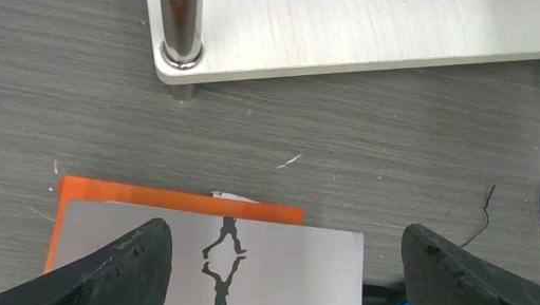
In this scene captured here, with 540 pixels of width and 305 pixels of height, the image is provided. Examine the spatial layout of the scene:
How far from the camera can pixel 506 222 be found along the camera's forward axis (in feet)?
1.368

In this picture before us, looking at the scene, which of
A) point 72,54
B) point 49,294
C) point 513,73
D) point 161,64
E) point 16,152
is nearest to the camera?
point 49,294

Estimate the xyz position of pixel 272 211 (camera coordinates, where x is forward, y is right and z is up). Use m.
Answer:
(0.341, 0.002, -0.045)

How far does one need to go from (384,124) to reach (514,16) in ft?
0.490

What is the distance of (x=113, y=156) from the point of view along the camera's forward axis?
372 mm

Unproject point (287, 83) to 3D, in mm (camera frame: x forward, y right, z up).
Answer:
(418, 17, 62)

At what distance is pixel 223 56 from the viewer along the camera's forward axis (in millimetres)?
342

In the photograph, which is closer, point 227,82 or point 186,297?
point 186,297

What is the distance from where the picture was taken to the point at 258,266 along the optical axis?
0.261 metres

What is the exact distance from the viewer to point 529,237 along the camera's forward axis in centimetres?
41.6

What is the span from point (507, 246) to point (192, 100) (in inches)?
12.45

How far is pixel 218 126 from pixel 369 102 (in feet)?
0.469

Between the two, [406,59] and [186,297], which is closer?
[186,297]

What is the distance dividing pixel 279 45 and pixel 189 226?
16.2 cm

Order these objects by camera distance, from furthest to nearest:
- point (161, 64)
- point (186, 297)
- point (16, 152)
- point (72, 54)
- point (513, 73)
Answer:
1. point (513, 73)
2. point (72, 54)
3. point (16, 152)
4. point (161, 64)
5. point (186, 297)

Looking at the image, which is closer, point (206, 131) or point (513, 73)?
point (206, 131)

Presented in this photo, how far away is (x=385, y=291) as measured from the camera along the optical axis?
0.360 metres

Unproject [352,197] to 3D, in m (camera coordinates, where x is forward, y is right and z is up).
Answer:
(0.397, 0.073, -0.040)

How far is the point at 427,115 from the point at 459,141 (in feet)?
0.131

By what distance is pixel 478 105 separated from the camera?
44.9 cm

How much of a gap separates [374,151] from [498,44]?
0.461 ft

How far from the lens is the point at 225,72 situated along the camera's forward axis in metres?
0.340

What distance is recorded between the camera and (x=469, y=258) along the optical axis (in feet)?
0.353
